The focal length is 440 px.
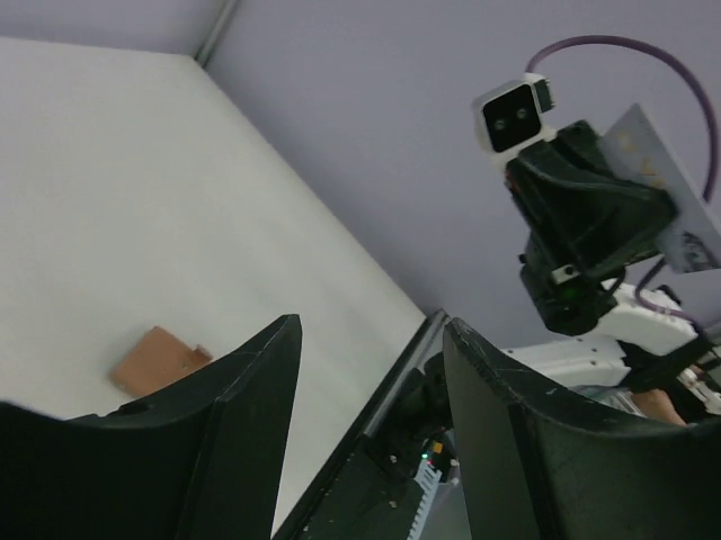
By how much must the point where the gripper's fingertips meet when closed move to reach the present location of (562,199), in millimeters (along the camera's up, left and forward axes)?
(67, -132, 146)

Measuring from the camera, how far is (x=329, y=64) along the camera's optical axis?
32.71 inches

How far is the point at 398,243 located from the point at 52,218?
592mm

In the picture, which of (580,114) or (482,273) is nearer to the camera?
(580,114)

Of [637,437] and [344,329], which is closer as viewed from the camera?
[637,437]

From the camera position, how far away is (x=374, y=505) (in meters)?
0.517

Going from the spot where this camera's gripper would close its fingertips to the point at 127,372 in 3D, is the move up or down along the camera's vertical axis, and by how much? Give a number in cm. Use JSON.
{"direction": "down", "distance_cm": 7.8}

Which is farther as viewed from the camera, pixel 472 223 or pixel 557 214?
pixel 472 223

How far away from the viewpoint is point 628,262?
261 mm

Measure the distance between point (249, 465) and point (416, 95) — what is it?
2.594 feet

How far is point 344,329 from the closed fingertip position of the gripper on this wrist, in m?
0.539

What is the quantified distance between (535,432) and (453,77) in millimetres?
785

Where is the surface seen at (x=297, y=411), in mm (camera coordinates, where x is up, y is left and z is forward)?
(-172, 83, 536)

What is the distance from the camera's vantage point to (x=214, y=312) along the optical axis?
0.544 m

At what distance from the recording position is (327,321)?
66.8cm

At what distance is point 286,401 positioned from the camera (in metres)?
0.126

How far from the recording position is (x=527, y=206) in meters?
0.312

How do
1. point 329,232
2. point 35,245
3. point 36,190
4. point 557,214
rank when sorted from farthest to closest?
point 329,232, point 36,190, point 35,245, point 557,214

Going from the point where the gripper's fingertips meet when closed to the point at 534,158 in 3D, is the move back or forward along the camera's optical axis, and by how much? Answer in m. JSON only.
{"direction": "forward", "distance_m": 0.152}

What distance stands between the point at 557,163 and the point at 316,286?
47.0 centimetres

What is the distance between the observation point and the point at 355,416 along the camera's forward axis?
0.591 m

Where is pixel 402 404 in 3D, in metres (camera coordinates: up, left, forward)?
(-0.188, -0.051, 0.619)

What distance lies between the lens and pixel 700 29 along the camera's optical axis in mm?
604

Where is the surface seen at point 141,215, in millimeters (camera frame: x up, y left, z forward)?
(71, 288, 559)

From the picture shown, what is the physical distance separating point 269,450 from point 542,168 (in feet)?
0.855

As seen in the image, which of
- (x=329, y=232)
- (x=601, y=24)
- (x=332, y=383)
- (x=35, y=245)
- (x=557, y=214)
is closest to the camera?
(x=557, y=214)

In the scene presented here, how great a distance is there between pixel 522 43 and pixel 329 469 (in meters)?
0.689
